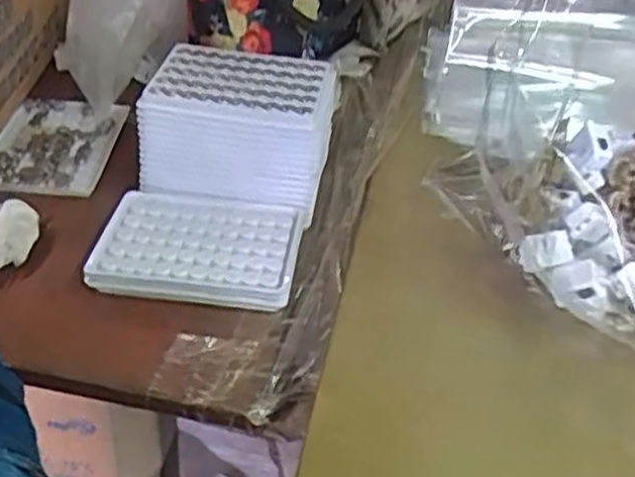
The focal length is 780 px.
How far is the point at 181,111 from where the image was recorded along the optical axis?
53.9 cm

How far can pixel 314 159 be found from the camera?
538 millimetres

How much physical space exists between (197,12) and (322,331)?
0.293 meters

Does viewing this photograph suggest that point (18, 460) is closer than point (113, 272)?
Yes

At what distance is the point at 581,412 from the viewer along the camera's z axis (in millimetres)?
392

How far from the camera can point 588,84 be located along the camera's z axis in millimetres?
641

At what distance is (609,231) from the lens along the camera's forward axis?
1.405ft

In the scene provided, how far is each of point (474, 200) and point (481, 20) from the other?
230 mm

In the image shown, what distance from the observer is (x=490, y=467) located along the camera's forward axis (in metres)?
0.369

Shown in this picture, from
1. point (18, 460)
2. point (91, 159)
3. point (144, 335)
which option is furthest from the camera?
point (91, 159)

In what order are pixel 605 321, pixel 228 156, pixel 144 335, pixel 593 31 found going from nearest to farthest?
pixel 605 321 < pixel 144 335 < pixel 228 156 < pixel 593 31

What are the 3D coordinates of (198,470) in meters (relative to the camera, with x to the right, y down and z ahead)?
(-0.182, 0.355, 1.196)

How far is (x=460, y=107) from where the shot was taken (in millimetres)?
632

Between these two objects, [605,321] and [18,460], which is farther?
[605,321]

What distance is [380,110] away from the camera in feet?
2.065

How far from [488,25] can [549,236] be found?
0.305 meters

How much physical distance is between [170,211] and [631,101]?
382mm

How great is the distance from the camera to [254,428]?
444 millimetres

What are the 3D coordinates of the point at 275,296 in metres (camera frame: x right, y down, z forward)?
(-0.026, 0.036, 0.483)

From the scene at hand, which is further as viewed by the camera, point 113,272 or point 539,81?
point 539,81

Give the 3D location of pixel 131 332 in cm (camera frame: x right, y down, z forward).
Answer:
(-11.5, 5.8, 48.4)

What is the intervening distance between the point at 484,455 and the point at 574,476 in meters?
0.042

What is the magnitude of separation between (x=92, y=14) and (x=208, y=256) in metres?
0.257
